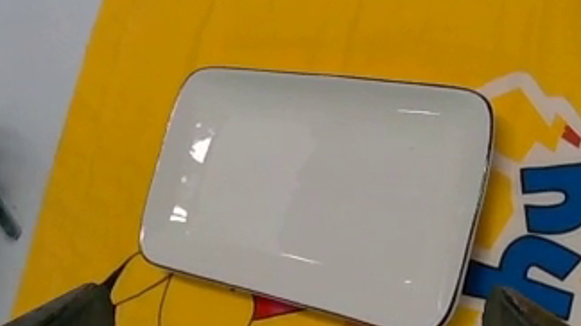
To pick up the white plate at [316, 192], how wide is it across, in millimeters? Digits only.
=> 155
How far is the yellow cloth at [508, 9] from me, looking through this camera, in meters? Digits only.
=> 0.458
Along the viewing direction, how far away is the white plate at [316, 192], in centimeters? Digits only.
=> 47.4
